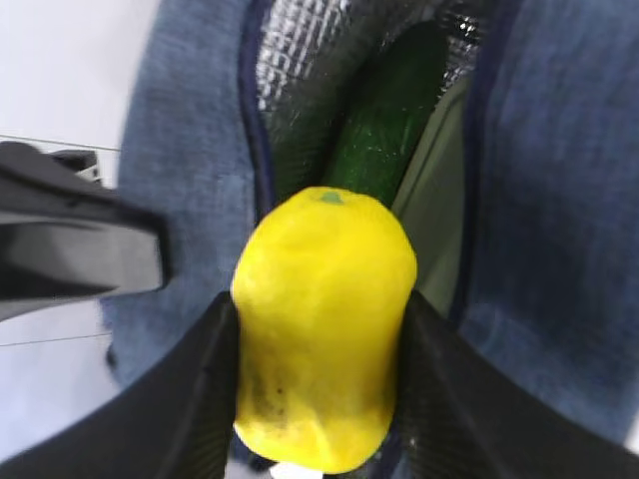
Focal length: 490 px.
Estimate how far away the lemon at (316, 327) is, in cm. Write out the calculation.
Real size ≈ 3.3 cm
Opposite edges: (240, 315), (397, 341)
Size in the image = sqrt((397 - 240)^2 + (341 - 315)^2) = 159 px
Depth = focal length * real size / size in the image = 490 * 3.3 / 159 = 10.2 cm
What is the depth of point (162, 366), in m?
0.084
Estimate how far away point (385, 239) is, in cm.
10.2
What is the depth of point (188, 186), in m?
0.155
